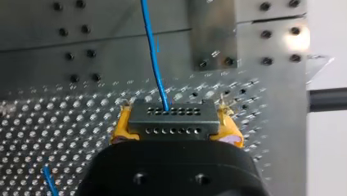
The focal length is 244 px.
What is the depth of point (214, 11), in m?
0.279
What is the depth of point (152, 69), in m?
0.313
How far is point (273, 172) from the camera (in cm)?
32.0
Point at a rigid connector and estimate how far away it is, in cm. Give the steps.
Location: (171, 127)
Edges: (129, 119), (219, 119)
Apparent size = 219 - 129 = 90 px
Real size ~ 4.3 cm
Distance from the camera = focal length * real size / apparent size = 244 * 4.3 / 90 = 11.7 cm
